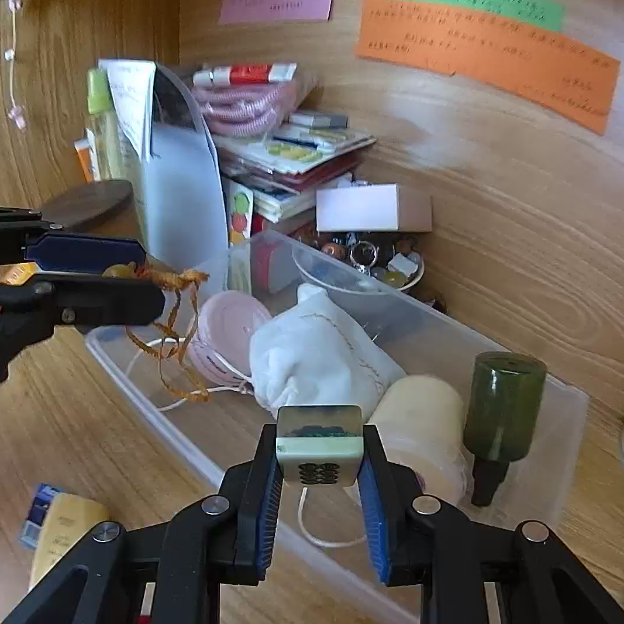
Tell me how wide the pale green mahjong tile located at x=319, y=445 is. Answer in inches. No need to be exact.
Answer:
1 inch.
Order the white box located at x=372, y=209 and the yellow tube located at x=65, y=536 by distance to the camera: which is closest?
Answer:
The yellow tube.
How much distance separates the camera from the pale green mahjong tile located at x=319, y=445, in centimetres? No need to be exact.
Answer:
10 centimetres.
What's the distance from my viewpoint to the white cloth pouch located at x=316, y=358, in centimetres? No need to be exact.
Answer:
20 centimetres.
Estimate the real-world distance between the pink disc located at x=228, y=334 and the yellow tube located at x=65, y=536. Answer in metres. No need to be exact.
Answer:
0.16 metres.
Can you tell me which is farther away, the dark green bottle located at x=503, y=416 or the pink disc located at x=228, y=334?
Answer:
The pink disc.
